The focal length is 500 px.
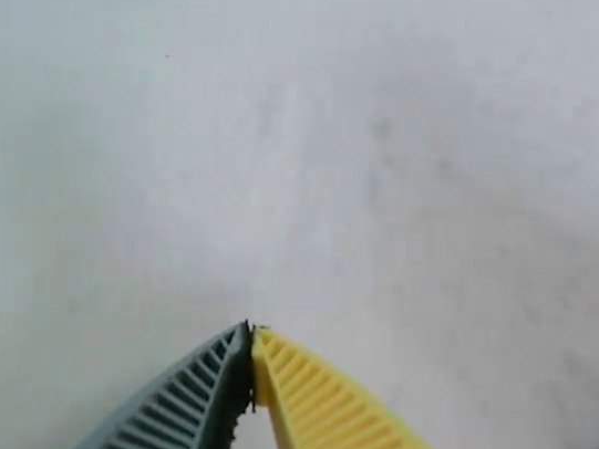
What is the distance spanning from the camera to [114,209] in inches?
6.69

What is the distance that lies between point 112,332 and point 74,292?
1.9 cm

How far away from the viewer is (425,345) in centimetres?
15.4

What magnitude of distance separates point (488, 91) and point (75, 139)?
151mm

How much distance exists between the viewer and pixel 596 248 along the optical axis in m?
0.17

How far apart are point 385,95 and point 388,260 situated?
0.207 ft

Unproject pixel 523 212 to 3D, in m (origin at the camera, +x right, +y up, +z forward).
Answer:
(0.074, 0.004, 0.170)

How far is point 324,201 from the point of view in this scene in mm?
171

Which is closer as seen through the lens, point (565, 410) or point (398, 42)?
point (565, 410)

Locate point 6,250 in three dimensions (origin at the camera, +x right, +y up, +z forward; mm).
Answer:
(-99, -9, 165)

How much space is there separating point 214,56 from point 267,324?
10.5 cm

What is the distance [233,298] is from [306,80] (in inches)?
3.41

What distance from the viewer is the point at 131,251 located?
164mm

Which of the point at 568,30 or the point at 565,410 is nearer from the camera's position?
the point at 565,410

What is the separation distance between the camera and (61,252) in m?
0.16

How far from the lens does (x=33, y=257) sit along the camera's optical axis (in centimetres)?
16.4

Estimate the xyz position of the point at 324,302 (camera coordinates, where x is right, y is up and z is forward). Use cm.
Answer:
(0.8, -2.5, 15.8)

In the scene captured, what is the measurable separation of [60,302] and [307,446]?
10.7cm

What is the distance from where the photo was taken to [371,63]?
191 mm

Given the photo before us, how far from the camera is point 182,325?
0.15 metres
